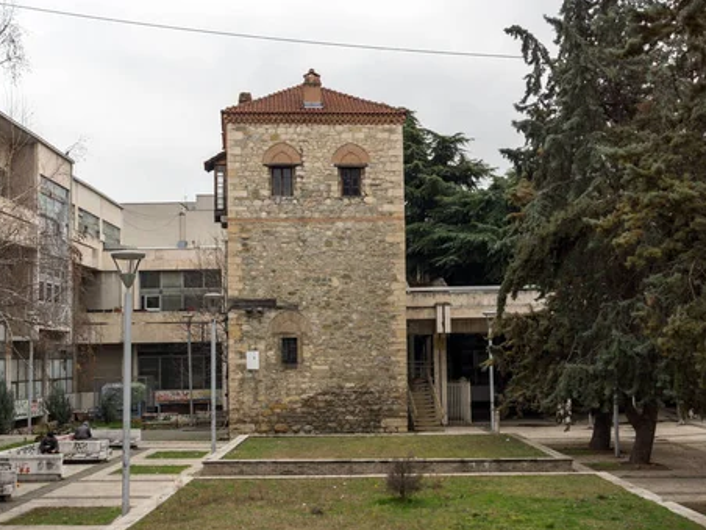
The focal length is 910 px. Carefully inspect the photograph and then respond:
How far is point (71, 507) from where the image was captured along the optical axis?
1597 cm

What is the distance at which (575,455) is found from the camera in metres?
23.2

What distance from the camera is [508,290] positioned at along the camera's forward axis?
21574 mm

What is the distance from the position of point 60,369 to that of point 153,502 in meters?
27.9

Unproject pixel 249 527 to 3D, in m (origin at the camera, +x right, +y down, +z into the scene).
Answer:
(-1.33, 3.35, 11.69)

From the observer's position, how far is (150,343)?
142 ft

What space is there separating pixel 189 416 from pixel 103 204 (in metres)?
16.0

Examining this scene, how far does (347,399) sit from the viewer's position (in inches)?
1107

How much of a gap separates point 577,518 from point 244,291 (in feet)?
57.5

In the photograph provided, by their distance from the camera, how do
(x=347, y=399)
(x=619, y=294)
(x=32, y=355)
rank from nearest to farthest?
1. (x=619, y=294)
2. (x=347, y=399)
3. (x=32, y=355)

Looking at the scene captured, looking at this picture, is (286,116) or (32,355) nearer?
(286,116)

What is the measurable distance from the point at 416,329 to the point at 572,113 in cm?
1329

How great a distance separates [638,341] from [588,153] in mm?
4622

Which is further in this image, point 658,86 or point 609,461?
point 609,461

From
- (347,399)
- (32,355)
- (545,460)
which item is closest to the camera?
(545,460)

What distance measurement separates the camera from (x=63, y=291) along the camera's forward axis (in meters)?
23.5

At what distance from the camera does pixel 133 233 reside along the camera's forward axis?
6131cm

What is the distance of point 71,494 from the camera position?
17.7 meters

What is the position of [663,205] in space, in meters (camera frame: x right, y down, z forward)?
(3.72, -0.71, 10.80)

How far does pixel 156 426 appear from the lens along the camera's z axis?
3645cm

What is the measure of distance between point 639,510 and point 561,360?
9539mm

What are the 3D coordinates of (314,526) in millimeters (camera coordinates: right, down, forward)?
(-490, 3351, 11725)
